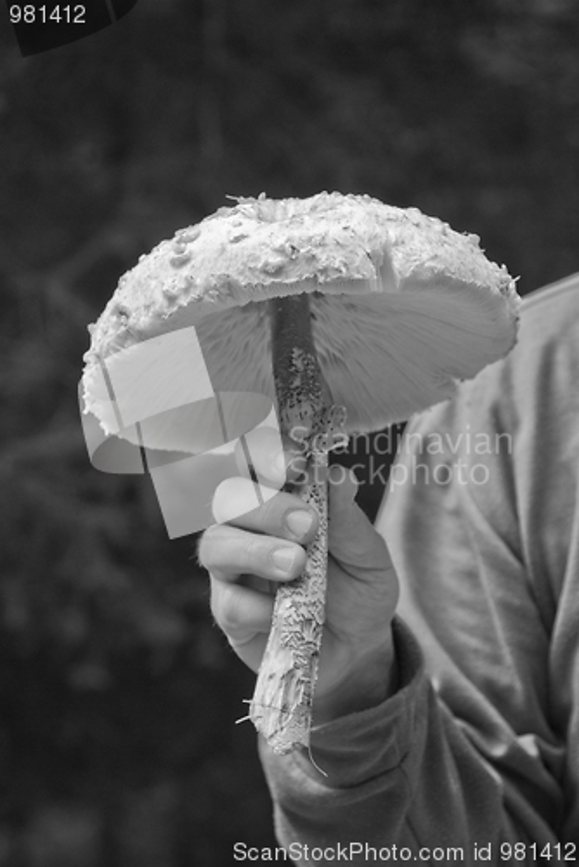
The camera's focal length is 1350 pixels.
Estimate the parasol mushroom's real width, not how big it looks in the image.
A: 7.2 inches
B: 4.7 inches
A
I need the length of the parasol mushroom.
A: 10.2 inches
B: 6.8 inches
C: 15.3 inches
D: 22.9 inches
A
